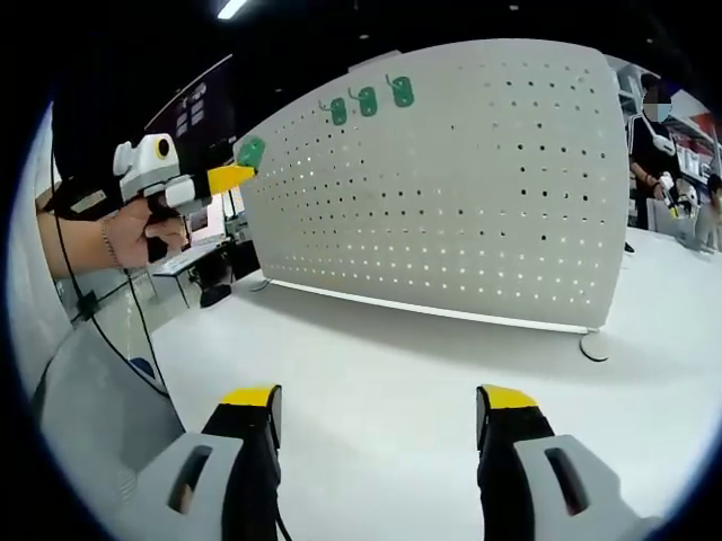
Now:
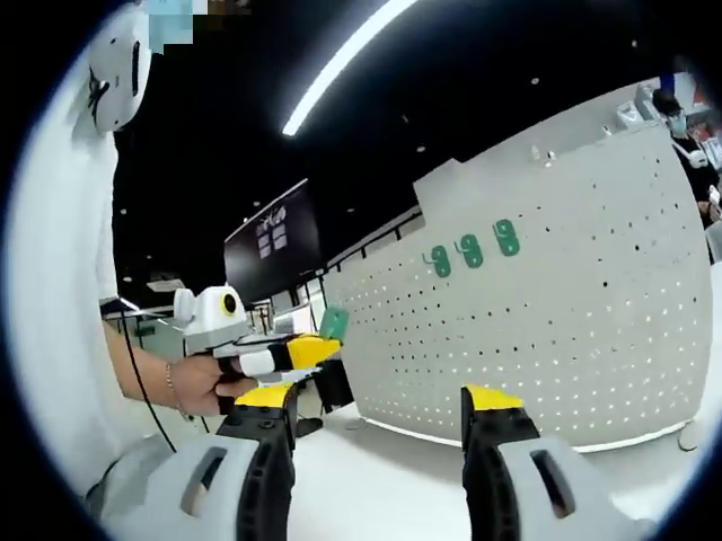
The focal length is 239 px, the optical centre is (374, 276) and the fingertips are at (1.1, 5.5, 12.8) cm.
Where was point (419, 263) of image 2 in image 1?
[318, 113]
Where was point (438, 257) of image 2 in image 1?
[336, 107]
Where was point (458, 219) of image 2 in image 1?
[361, 76]
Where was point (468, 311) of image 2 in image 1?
[360, 157]
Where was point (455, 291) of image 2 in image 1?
[349, 138]
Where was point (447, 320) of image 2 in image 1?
[340, 166]
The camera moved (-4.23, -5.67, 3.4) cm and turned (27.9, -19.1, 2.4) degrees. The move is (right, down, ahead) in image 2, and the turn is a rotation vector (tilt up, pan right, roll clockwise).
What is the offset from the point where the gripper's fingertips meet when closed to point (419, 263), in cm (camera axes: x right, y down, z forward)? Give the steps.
Same point in image 1: (318, 113)
Lens distortion: too large to triangulate
Depth ≈ 36.0 cm
Right of the camera = (x − centre x) × depth ÷ focal length = (419 − 374) × 36.0 ÷ 239 = 6.8 cm
Down from the camera = (y − centre y) × depth ÷ focal length = (263 − 276) × 36.0 ÷ 239 = -2.0 cm
Offset = (right, down, depth) − fingertips = (6.8, -2.0, 36.0) − (1.1, 5.5, 12.8) = (5.7, -7.5, 23.2) cm
Would closing now pinch that exact spot? no
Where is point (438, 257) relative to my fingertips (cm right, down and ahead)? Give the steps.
Same point in image 1: (336, 107)
Lens distortion: too large to triangulate
Depth ≈ 33.3 cm
Right of the camera ≈ 9.1 cm
Down from the camera ≈ -2.8 cm
Offset = (right, down, depth) − fingertips = (9.1, -2.8, 33.3) − (1.1, 5.5, 12.8) = (8.0, -8.3, 20.5) cm
Would closing now pinch that exact spot? no
